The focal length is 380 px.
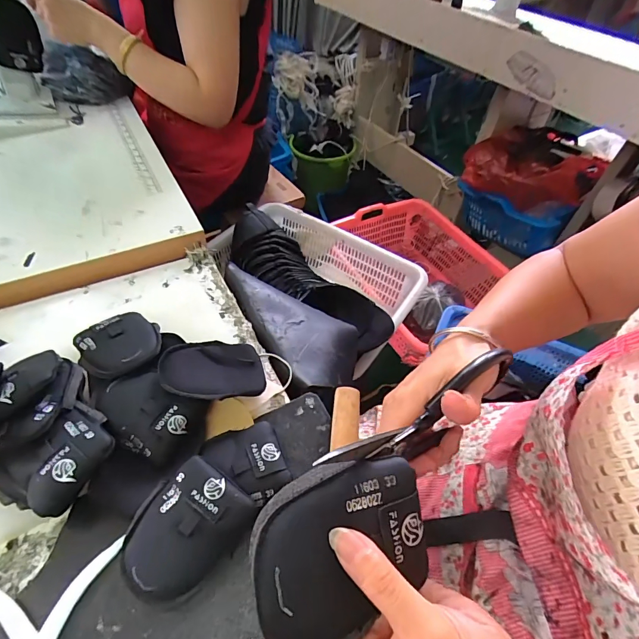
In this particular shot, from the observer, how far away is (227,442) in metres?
0.347

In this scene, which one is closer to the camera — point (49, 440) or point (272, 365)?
point (49, 440)

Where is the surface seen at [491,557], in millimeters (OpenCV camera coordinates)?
(143, 199, 321)

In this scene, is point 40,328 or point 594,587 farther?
point 40,328

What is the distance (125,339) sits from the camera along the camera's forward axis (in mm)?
386

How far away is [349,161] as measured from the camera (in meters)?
1.555

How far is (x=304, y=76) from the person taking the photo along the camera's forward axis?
158.5 cm

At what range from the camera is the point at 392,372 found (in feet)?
4.188

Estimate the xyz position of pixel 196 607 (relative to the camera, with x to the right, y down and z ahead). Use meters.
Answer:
(-0.092, 0.214, 0.277)

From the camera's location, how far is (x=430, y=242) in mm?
1291

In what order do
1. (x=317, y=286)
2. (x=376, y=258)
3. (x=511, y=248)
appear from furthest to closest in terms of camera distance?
(x=511, y=248) > (x=376, y=258) > (x=317, y=286)

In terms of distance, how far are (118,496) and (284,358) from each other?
20.9 centimetres

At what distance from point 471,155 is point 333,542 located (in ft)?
4.211

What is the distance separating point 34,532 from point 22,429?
0.091m

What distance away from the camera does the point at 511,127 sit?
1.243 meters

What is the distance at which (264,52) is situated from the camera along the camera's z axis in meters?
0.785

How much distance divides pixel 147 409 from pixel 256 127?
73.0cm

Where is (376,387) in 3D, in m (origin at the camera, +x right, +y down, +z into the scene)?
(0.181, 0.220, 1.226)

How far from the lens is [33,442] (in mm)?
299

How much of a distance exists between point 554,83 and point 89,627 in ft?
4.115

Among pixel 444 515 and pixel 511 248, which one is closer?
pixel 444 515

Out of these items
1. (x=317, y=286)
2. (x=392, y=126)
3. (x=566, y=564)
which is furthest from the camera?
(x=392, y=126)

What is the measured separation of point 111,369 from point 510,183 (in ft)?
3.807
